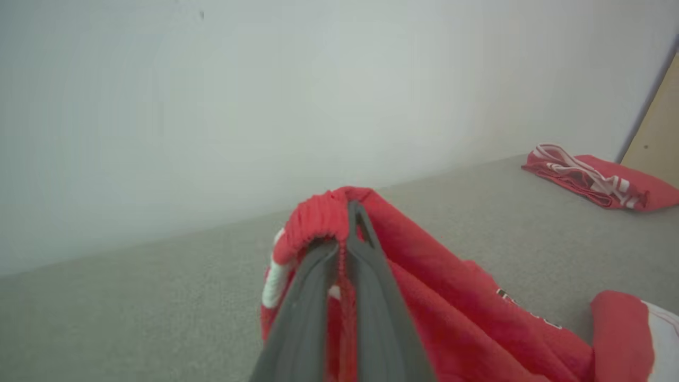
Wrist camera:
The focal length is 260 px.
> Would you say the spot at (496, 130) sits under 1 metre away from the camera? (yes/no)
yes
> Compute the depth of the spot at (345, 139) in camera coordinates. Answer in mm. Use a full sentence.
Relative to the camera, the spot at (345, 139) sits at a depth of 524 millimetres.
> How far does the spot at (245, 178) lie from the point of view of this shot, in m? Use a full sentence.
The distance from the camera to the spot at (245, 178) is 0.481 metres.
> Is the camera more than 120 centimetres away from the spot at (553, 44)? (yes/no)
no
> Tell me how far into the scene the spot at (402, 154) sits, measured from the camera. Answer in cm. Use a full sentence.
Measured from the camera, the spot at (402, 154) is 59.3 centimetres away.
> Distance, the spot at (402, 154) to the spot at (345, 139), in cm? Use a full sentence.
distance from the spot at (402, 154) to the spot at (345, 139) is roughly 15.3 centimetres
